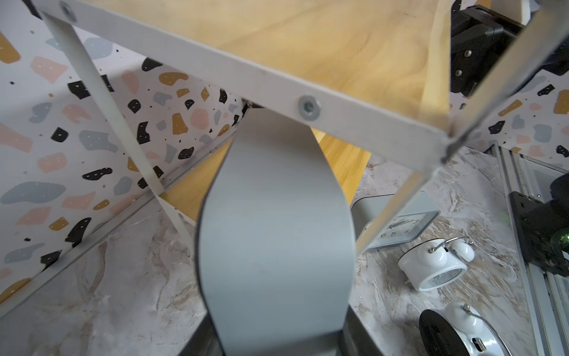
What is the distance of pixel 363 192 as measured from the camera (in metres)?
0.480

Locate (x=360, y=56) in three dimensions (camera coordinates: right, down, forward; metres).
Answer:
(0.029, -0.044, 0.073)

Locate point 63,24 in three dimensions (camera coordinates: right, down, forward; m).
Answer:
(-0.118, -0.082, 0.108)

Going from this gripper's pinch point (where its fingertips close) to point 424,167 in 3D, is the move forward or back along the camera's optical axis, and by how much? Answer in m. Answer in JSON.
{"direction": "back", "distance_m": 0.041}

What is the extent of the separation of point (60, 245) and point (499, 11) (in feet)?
2.288

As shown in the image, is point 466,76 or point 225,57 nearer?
point 225,57

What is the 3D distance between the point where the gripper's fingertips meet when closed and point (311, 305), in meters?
0.044

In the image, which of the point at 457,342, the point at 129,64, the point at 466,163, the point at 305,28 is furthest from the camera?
the point at 466,163

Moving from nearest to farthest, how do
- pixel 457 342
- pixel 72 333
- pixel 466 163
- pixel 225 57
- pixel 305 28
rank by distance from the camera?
1. pixel 225 57
2. pixel 305 28
3. pixel 457 342
4. pixel 72 333
5. pixel 466 163

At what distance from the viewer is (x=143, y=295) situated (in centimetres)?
31.0

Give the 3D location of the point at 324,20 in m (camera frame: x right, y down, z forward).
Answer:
(0.022, -0.076, 0.098)

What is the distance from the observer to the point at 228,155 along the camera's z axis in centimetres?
7.0

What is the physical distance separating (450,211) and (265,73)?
1.896 ft

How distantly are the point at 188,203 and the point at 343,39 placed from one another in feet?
0.694

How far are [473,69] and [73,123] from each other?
1.760 ft

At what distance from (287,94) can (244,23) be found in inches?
1.96

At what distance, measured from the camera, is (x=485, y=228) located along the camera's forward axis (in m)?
0.445

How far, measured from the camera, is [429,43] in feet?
0.299

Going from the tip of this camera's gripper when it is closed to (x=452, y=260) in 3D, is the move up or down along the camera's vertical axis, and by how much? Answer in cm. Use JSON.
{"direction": "down", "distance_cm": 5.5}

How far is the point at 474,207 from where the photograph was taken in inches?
18.93

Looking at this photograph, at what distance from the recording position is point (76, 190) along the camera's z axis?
0.325 metres

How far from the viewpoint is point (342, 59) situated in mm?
70

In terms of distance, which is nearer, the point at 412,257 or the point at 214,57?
the point at 214,57

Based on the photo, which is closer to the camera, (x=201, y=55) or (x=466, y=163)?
(x=201, y=55)

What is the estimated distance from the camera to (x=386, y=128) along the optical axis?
0.053m

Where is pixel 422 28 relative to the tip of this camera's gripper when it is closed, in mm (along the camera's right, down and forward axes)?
(76, -130, 12)

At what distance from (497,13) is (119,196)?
626mm
